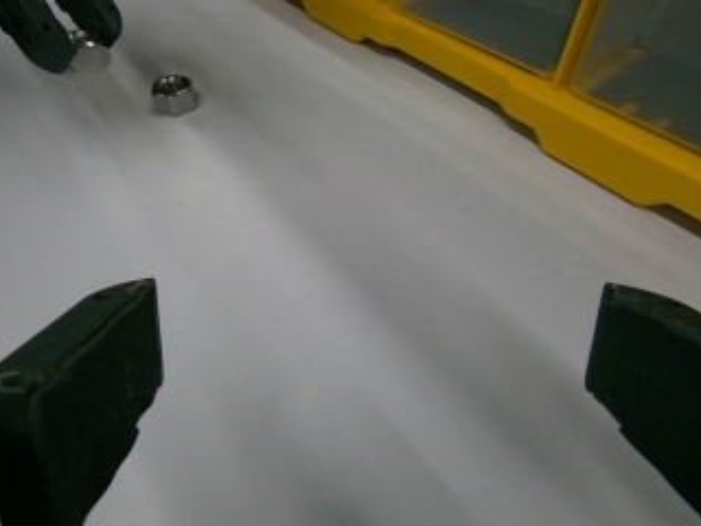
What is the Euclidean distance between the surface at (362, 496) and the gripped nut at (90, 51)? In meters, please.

0.205 meters

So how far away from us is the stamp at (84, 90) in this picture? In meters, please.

no stamp visible

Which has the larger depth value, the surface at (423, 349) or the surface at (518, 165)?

the surface at (518, 165)

